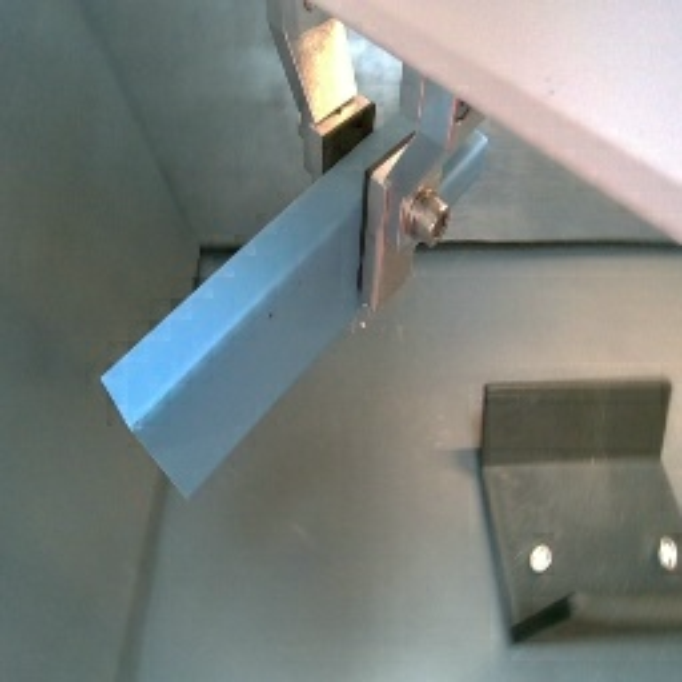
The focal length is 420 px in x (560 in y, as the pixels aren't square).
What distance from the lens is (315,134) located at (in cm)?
13.4

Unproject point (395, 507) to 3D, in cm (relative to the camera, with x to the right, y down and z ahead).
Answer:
(3.9, 7.7, 26.2)

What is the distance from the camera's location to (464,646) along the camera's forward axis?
0.23m

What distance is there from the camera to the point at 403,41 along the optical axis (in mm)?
76

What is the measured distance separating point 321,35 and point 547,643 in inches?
9.95

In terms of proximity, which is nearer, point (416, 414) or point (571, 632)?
point (571, 632)

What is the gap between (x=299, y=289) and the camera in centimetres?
12.7

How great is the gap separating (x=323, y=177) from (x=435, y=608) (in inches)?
7.67

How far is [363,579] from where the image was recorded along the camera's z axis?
243 mm

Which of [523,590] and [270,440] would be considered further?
[270,440]

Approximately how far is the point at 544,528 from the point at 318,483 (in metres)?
0.14

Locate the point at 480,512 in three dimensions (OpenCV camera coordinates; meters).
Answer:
(0.093, 0.080, 0.261)

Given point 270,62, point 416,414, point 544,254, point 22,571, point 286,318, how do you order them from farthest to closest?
point 544,254 → point 270,62 → point 416,414 → point 22,571 → point 286,318

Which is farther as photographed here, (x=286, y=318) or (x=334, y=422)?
(x=334, y=422)

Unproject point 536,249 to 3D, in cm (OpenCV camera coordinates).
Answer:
(17.7, -6.2, 36.1)

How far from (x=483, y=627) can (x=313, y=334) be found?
0.581 feet

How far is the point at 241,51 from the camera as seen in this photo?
325 millimetres

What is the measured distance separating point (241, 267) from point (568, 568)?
231mm

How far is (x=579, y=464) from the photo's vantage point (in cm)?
26.7

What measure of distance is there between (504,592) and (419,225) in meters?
0.19

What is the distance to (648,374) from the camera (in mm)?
306

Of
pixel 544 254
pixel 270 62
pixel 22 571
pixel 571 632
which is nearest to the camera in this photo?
pixel 22 571

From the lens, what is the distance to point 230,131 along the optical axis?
33.4 centimetres
